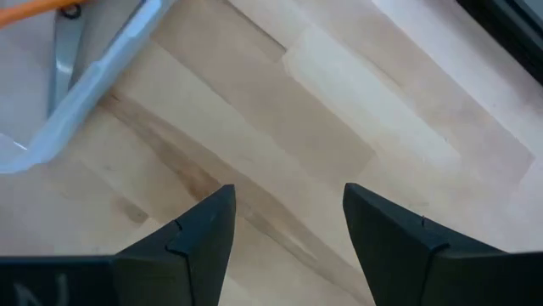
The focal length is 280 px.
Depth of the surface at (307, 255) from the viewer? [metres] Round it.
0.19 metres
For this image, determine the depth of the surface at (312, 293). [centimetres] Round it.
19 centimetres
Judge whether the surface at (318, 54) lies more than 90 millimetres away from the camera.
yes
